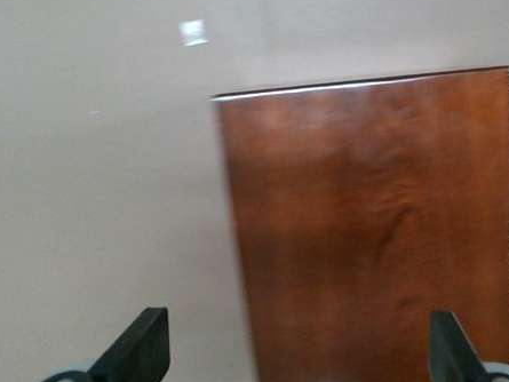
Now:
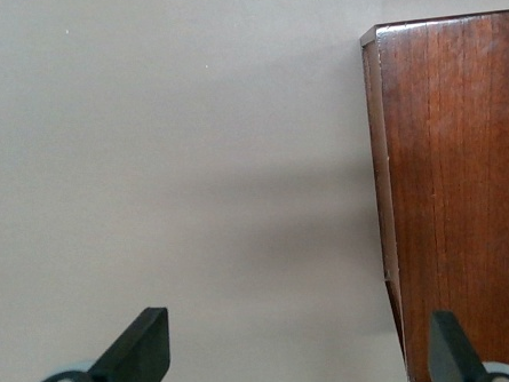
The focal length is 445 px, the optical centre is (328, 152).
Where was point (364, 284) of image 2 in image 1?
hidden
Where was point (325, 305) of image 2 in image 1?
[220, 349]
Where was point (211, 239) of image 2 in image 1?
[101, 283]
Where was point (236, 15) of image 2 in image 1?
[123, 62]
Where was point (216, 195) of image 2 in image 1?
[106, 239]
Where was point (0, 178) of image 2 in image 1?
out of view
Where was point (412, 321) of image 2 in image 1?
[264, 381]
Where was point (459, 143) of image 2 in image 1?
[301, 209]
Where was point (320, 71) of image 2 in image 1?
[209, 118]
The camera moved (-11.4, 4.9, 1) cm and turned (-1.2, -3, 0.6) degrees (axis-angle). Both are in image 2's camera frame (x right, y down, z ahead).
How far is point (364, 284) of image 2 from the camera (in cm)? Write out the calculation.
Same point in image 1: hidden, so can't triangulate
Depth: about 63.2 cm
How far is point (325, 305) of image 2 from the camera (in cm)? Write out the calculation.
Same point in image 1: (220, 349)
Lens distortion: small
Corrected for the turn = (220, 349) rotated by (1.2, 3, -0.6) degrees = (247, 337)
Disparity in x = 247 - 325 = -78 px
Pixels from centre = 247 - 328 = -81 px
Depth = (focal length * move right - pixels from centre * move ahead) / disparity = (445 * (-11.4) - (-81) * 1) / (-78) = (-5073 - (-81)) / (-78) = -4992 / (-78) = 64.0 cm
